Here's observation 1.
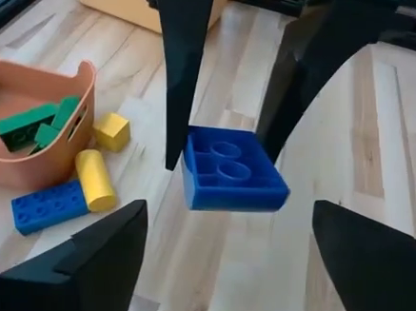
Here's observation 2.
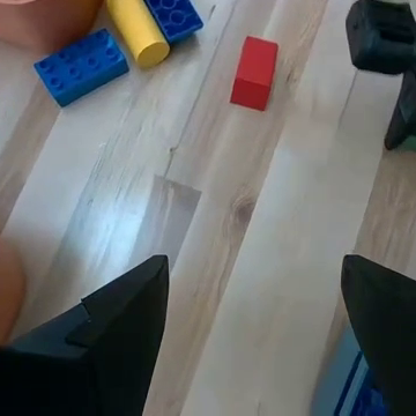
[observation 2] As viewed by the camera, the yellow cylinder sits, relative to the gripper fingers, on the left.
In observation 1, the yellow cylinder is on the left.
